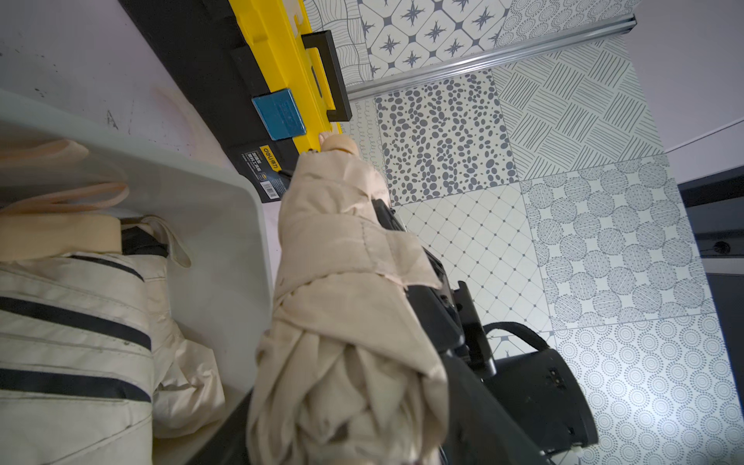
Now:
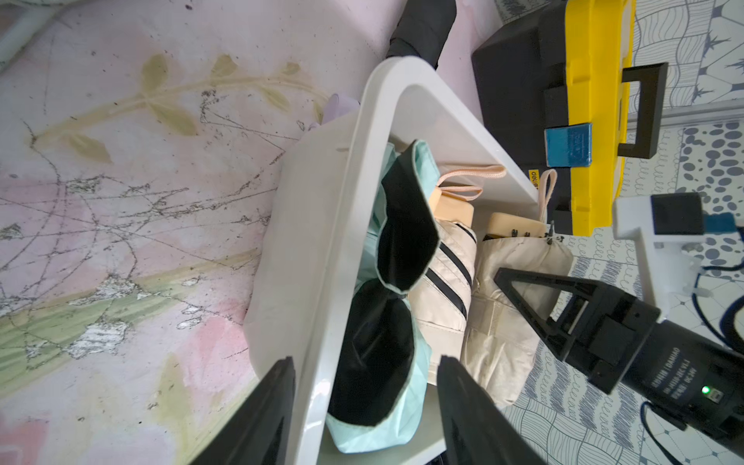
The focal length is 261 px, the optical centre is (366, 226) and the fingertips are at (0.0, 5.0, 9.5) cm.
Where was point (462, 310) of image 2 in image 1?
[123, 393]
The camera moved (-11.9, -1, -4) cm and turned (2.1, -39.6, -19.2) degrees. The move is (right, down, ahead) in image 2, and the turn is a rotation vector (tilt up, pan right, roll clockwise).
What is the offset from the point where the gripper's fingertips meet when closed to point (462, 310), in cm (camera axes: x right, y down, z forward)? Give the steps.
Match in image 1: (123, 393)
Lens distortion: small
Corrected for the turn = (123, 393) rotated by (-2.1, 39.6, 19.2) degrees = (319, 315)
Disparity in x = 319 - 462 = -143 px
Pixels from centre = 319 - 366 = -47 px
Depth = (focal length * move right - pixels from centre * move ahead) / disparity = (261 * (-11.9) - (-47) * (-4)) / (-143) = (-3105.9 - 188) / (-143) = -3293.9 / (-143) = 23.0 cm
Right of the camera: about 8.4 cm
Down from the camera: about 7.0 cm
Offset = (right, down, depth) - fingertips = (8.4, 7.0, 23.0) - (0.0, 5.0, 9.5) = (8.4, 2.0, 13.5) cm
Between the fingers? no
